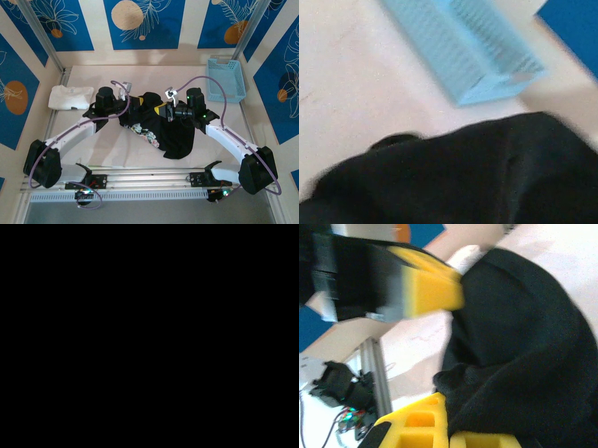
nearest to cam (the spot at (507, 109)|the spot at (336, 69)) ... spot at (336, 69)
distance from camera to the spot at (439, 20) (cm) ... 55.9
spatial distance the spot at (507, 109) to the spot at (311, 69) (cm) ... 35.8
